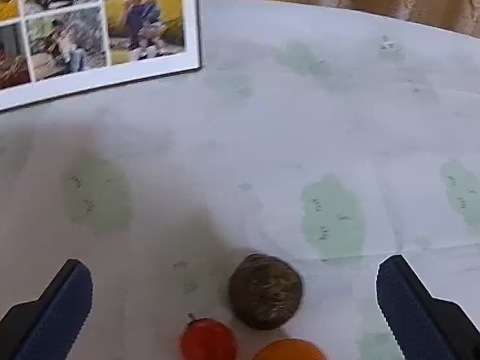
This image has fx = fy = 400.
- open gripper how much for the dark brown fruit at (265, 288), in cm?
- approximately 3.8 centimetres
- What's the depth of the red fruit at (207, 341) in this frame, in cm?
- approximately 16.9 centimetres
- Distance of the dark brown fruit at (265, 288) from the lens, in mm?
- approximately 193 millimetres
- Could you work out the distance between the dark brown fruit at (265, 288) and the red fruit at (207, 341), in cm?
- approximately 4.1 centimetres
